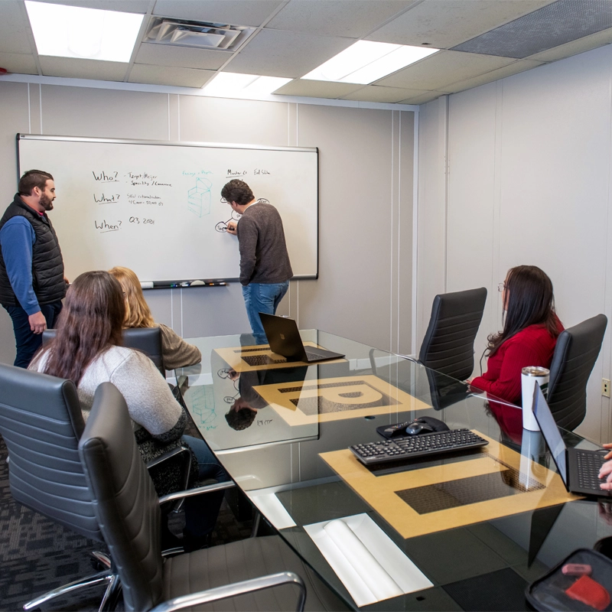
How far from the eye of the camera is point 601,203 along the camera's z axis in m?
3.60

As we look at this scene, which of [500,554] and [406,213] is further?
[406,213]

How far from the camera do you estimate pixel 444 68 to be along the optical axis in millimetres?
4020

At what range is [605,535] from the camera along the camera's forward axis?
47.0 inches

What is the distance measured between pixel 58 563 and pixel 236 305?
281 centimetres

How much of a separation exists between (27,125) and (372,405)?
3425 mm

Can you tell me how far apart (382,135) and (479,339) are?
6.53 feet

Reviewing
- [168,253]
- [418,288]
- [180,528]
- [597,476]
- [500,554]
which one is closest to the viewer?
[500,554]

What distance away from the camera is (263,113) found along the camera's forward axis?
15.6 feet

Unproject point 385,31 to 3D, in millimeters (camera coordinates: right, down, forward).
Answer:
(445, -1542, 3260)

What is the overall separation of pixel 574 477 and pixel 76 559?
1896 mm

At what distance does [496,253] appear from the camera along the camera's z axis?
450 centimetres

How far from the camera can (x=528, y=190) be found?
4148mm

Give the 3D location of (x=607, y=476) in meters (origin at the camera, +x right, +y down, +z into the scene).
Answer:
(0.73, 0.42, 1.41)

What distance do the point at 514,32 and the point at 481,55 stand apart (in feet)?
1.46

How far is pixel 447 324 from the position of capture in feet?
9.73

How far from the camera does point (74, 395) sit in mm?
1407

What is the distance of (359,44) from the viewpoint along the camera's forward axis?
3627 millimetres

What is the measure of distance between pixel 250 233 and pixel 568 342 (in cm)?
281

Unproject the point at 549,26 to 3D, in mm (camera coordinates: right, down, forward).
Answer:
(1333, -1530, 3172)

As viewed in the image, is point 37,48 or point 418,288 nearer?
point 37,48

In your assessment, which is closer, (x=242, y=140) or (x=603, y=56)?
(x=603, y=56)

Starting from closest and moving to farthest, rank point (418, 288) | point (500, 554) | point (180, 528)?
point (500, 554) → point (180, 528) → point (418, 288)
